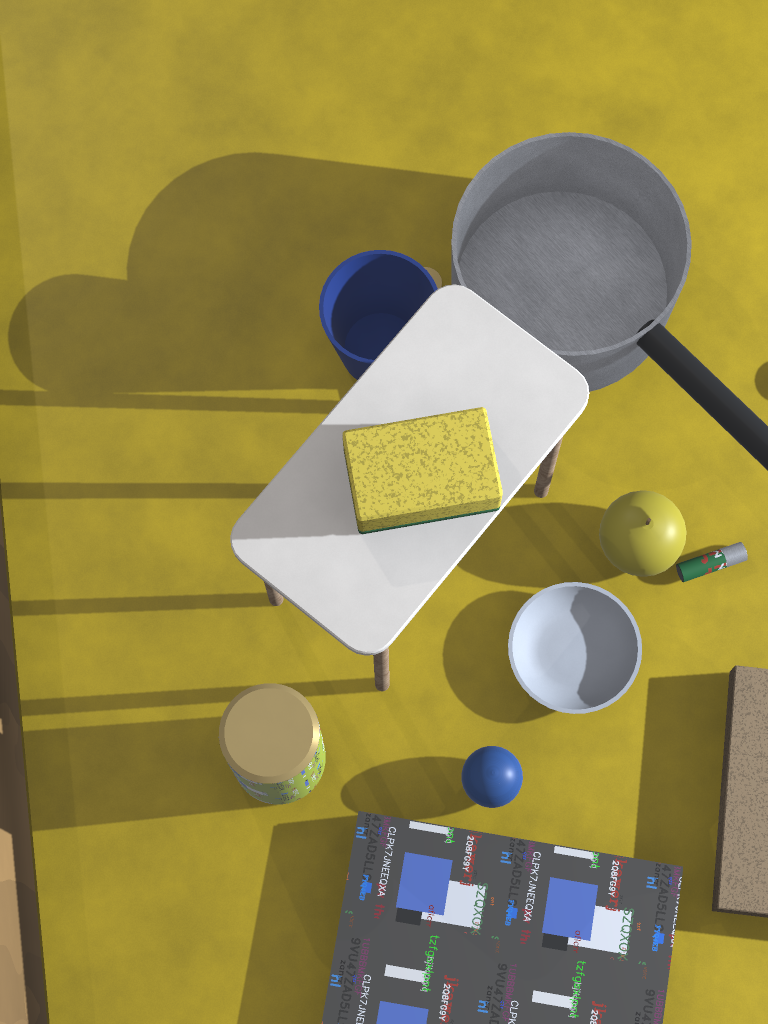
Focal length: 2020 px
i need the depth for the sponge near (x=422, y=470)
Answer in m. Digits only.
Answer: 1.24
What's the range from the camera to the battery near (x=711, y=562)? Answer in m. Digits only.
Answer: 1.46
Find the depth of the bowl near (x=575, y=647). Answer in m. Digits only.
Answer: 1.45
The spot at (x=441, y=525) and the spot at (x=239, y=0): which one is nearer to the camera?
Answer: spot at (x=441, y=525)
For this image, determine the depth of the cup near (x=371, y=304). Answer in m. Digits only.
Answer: 1.50
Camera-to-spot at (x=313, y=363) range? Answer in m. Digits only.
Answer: 1.51
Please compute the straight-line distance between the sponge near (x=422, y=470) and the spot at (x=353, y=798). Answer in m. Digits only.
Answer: 0.30
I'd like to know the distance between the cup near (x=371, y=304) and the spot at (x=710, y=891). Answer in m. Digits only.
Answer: 0.49
